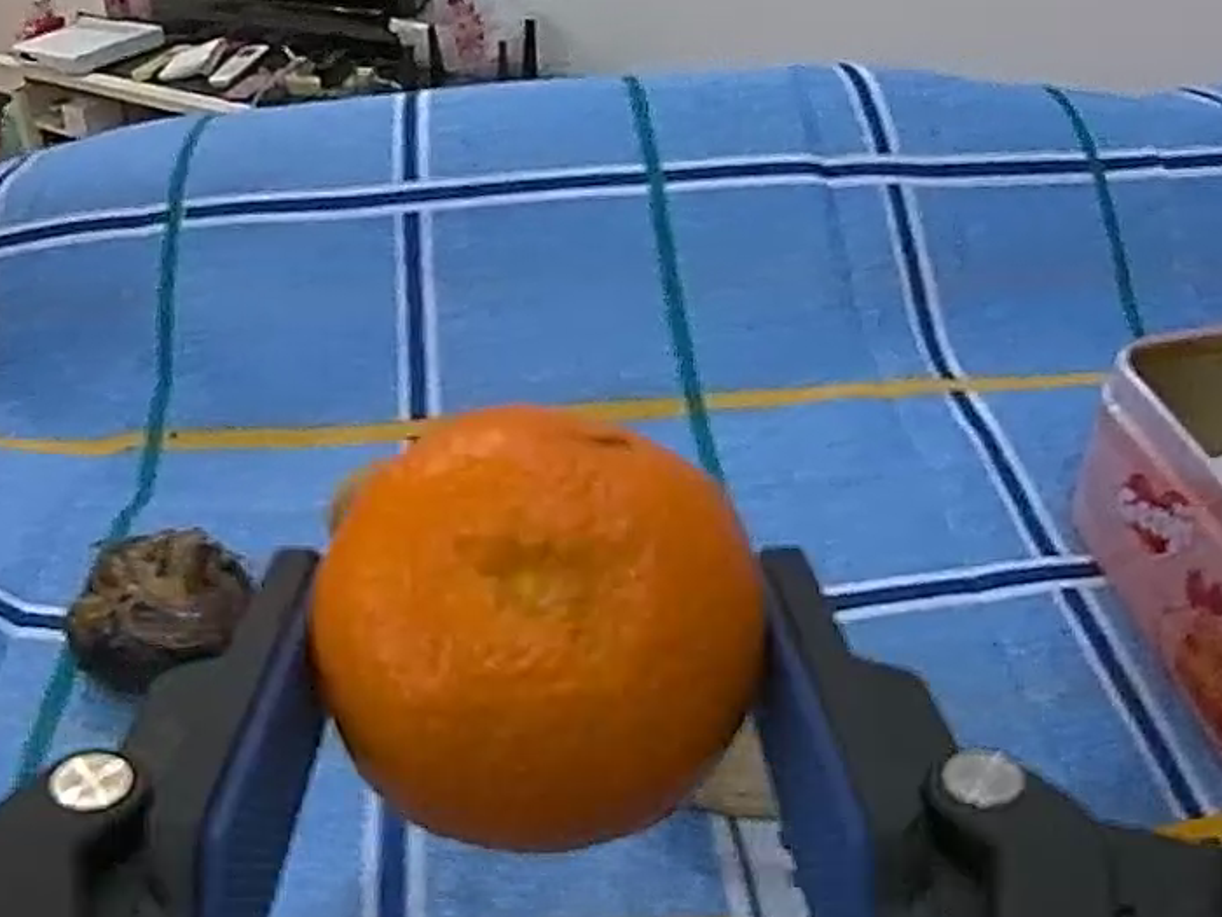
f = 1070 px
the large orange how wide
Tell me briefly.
The span of the large orange from edge to edge is 1.7 inches.
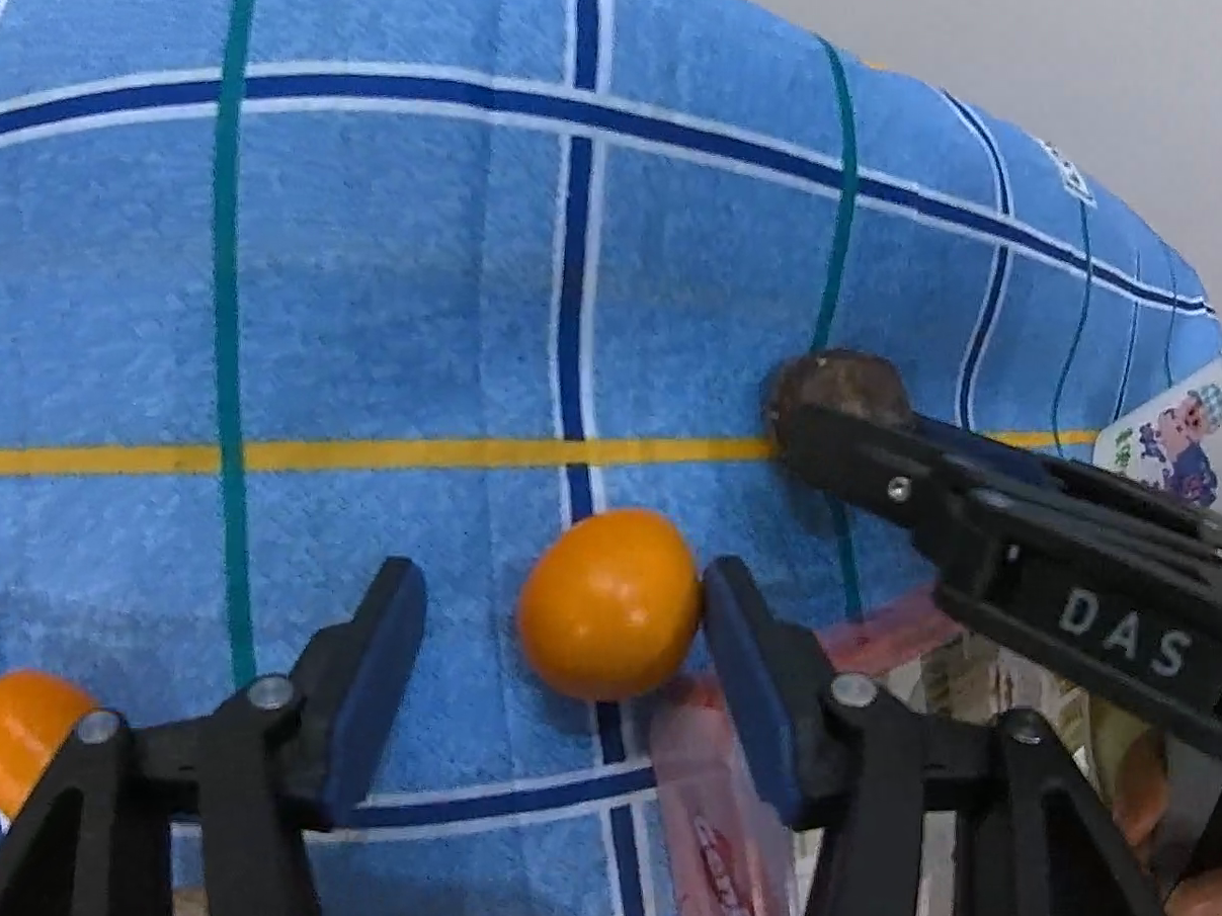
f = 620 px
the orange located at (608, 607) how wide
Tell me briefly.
The span of the orange located at (608, 607) from edge to edge is 1.4 inches.
